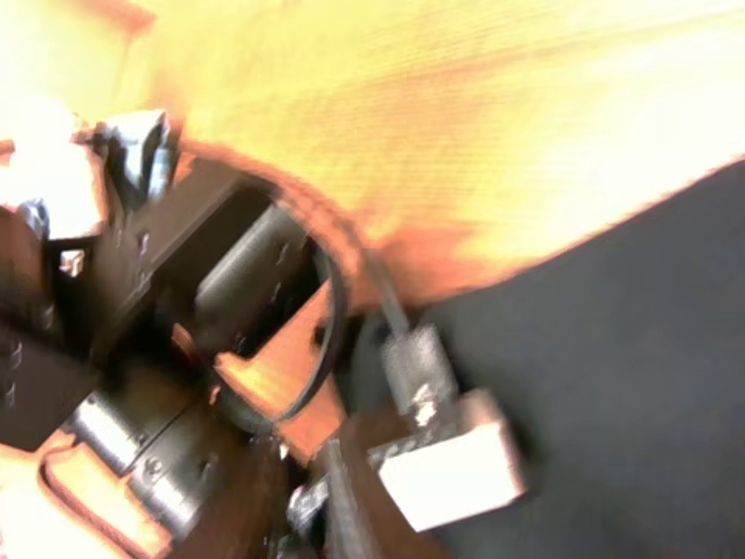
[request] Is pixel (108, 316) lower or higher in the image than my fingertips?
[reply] Pixel (108, 316) is higher in the image.
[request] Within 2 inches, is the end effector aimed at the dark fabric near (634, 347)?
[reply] no
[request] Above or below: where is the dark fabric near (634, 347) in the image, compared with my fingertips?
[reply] In the image, the dark fabric near (634, 347) is above the fingertips.
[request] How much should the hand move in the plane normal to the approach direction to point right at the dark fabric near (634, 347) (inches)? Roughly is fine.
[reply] It's 5 inches right and 1 inch down.
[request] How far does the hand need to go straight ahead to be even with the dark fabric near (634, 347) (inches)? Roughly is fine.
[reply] I'd say 3 inches.
